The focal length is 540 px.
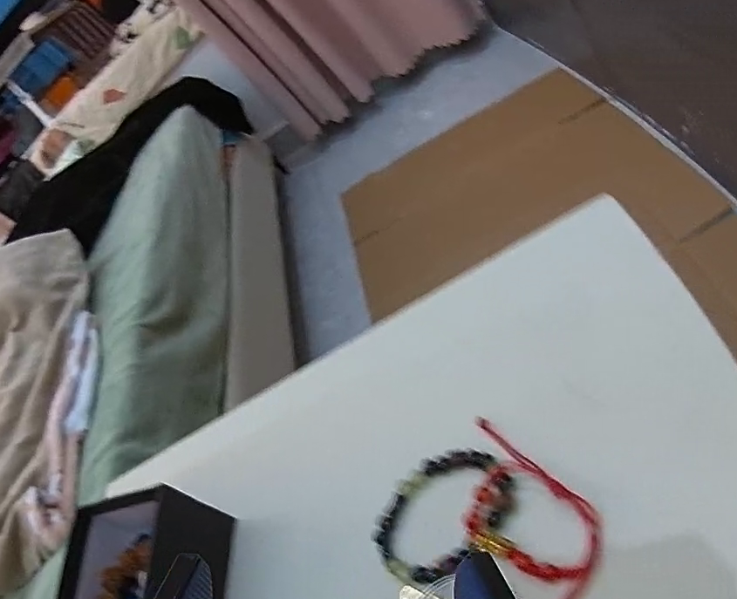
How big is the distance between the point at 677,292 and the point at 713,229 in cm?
65.1

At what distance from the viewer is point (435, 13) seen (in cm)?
143.7

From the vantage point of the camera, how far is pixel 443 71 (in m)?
1.548

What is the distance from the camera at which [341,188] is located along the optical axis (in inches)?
56.50

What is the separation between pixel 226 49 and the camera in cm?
138.6

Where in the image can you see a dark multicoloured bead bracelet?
(413, 519)

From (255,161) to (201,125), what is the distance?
8.56 inches

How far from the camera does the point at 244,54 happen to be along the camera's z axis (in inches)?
55.39

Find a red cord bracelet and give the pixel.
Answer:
(549, 527)

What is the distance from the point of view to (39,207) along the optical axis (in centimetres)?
110.0

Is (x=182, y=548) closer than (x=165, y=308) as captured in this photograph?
Yes

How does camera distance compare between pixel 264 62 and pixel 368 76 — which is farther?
pixel 368 76

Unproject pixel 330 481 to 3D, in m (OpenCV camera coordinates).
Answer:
(-0.020, 0.097, 0.276)

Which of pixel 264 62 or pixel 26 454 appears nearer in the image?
pixel 26 454

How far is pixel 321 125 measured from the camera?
1642 millimetres

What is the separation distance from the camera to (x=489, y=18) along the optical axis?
1.576m

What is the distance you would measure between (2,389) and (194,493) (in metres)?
0.411

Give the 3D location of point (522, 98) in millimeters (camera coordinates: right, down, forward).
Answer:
(376, -508, 1227)

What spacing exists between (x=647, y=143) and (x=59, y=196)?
1.241 m
